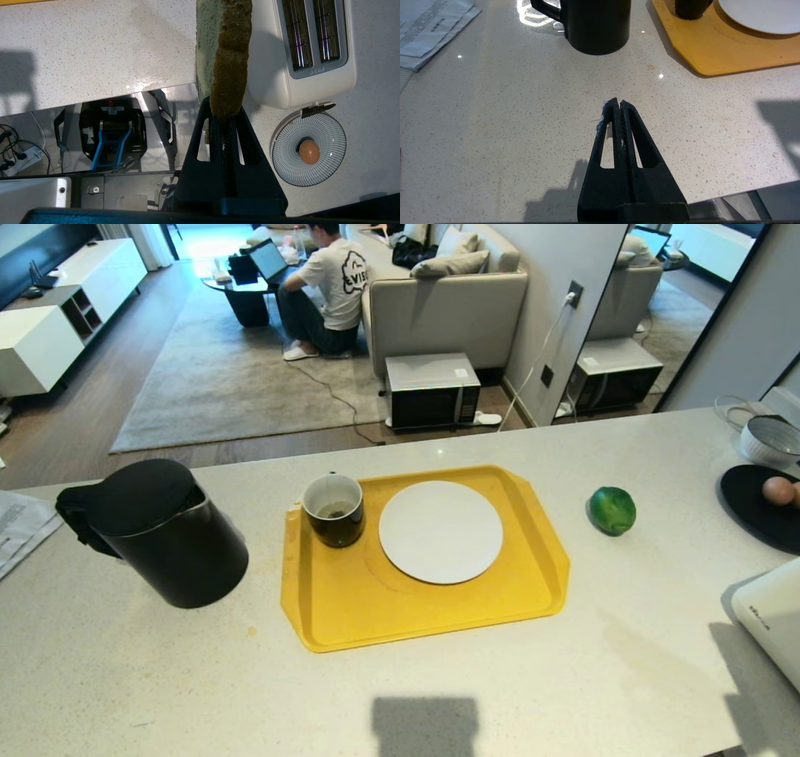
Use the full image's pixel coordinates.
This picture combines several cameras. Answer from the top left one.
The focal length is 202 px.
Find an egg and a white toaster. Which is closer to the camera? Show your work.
Egg: pixel (309, 151), depth: about 46.6 cm
White toaster: pixel (312, 46), depth: about 27.2 cm
Comparison: 27.2 < 46.6
Closer to the camera: white toaster
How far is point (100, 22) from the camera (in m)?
0.382
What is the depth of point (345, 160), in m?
0.498
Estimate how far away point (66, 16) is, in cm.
37.3
